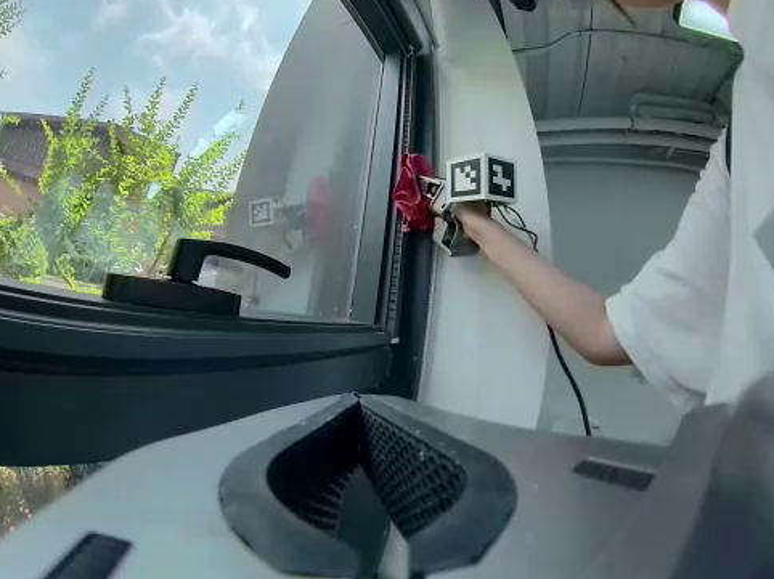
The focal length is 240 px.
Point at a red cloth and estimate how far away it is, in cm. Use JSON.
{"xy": [410, 198], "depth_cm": 43.0}
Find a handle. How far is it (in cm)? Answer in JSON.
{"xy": [188, 259], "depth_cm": 17.8}
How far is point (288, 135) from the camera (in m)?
0.36
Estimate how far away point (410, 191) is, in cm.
43.1
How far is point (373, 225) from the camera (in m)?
0.47
